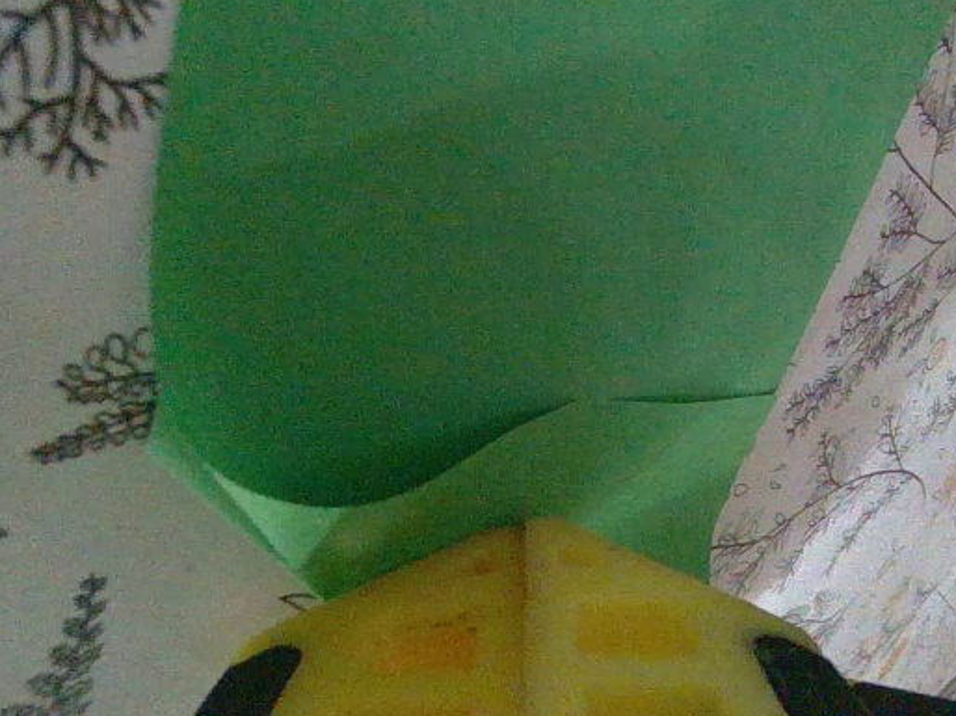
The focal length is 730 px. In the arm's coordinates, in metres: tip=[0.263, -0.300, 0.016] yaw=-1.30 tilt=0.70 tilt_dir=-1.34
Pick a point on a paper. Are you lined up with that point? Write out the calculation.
Paper: at (525, 181)
Going straight down, the gripper lands at: (520, 552)
Offset right in the picture ≈ 0.001 m
Offset up in the picture ≈ 0.051 m
Picture right, in the arm's axes = (cos(yaw), sin(yaw)) = (cos(-1.30), sin(-1.30)) = (0.267, -0.964)
Picture up, in the arm's axes = (-sin(yaw), cos(yaw)) = (0.964, 0.267)
Move = offset right * picture right + offset up * picture up = 0.001 * (0.267, -0.964) + 0.051 * (0.964, 0.267) = (0.049, 0.013) m
Target = tip + move = (0.263, -0.300) + (0.049, 0.013) = (0.312, -0.287) m
Length of the move = sqrt(0.049^2 + 0.013^2) = 0.051 m
Lined up (within 0.02 m)? 0.051 >= 0.02, so no
